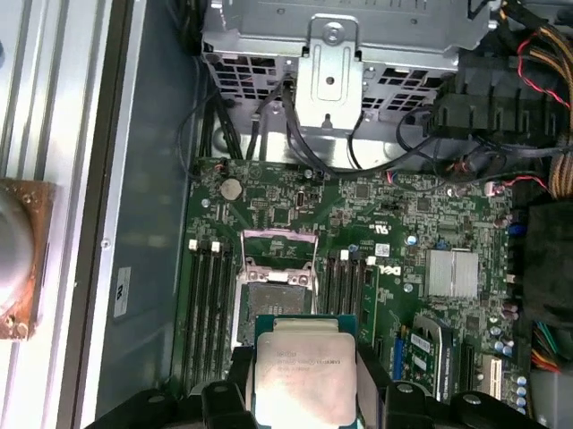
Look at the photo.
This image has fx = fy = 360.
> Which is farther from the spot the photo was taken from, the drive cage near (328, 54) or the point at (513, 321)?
point at (513, 321)
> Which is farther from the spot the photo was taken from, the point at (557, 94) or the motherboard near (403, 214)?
motherboard near (403, 214)
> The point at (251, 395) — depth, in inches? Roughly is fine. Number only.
5
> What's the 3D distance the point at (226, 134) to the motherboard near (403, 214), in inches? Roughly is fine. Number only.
7
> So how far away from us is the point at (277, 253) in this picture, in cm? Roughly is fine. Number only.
33
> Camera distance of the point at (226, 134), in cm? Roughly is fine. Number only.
35
